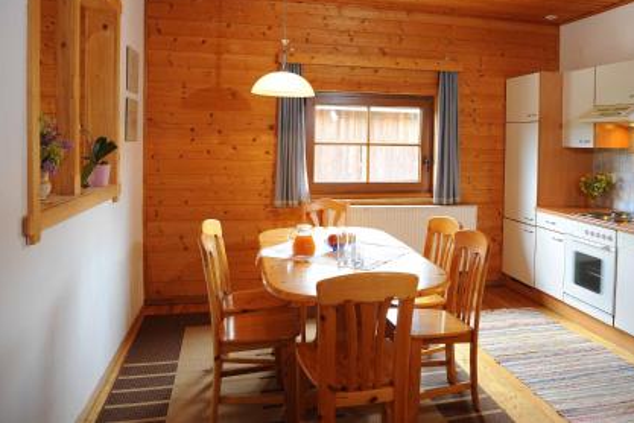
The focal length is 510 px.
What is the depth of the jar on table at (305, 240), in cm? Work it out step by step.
Edge pixels: (303, 224), (303, 257)
True size ≈ 18.3 cm
Apparent size = 257 − 224 = 33 px
Distance = focal length × true size ÷ apparent size = 510 × 18.3 ÷ 33 = 282.8 cm
